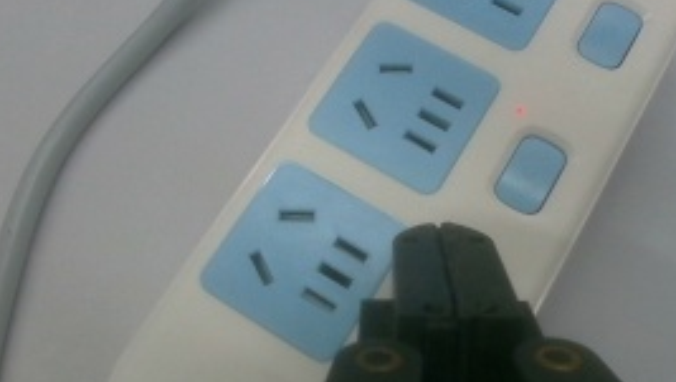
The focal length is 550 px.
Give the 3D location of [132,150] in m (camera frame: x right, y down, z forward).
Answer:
(-0.058, -0.011, 0.164)

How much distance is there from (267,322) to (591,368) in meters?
0.07

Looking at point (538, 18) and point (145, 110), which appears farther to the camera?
point (145, 110)

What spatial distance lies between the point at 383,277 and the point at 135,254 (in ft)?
0.25

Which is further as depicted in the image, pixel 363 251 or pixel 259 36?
pixel 259 36

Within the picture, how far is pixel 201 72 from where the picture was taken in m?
0.17

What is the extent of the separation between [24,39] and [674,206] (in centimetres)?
19.8

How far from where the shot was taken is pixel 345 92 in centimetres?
13.0

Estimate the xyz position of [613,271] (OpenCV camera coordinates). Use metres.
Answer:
(0.073, 0.021, 0.138)

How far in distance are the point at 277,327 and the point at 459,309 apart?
0.05 meters

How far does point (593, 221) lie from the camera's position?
0.14m

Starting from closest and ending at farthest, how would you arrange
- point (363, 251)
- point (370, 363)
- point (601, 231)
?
point (370, 363) → point (363, 251) → point (601, 231)

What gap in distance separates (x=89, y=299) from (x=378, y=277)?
83 millimetres

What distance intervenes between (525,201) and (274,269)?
56 mm

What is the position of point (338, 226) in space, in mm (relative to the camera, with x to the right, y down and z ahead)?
(0, 8, 120)

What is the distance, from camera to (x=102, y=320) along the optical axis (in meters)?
0.15

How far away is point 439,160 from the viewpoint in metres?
0.12

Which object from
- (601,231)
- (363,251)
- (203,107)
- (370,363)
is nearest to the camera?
(370,363)

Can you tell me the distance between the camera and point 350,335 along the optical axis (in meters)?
0.11

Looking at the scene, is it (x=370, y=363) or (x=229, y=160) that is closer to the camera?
(x=370, y=363)

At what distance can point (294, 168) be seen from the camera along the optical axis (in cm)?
12.5

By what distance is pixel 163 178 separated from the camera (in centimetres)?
16.1

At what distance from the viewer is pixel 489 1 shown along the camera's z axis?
13.5cm
